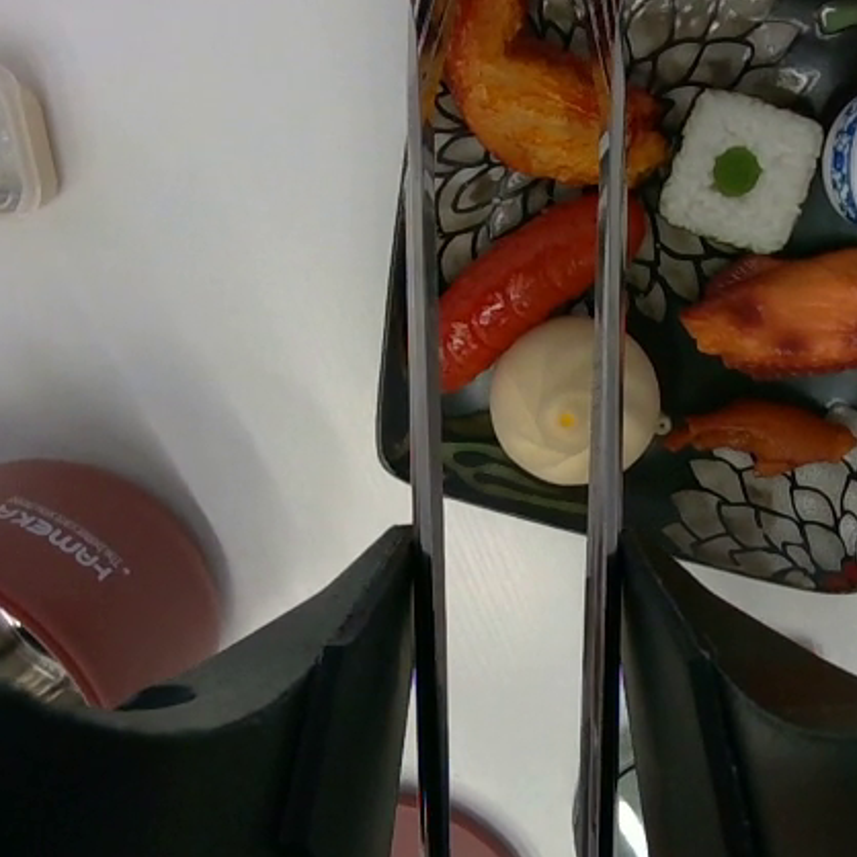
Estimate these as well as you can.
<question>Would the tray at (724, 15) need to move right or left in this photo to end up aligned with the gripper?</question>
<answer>left</answer>
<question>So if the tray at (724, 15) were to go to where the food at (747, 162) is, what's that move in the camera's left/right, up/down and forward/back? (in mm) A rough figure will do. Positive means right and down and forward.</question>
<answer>[7, 43, 1]</answer>
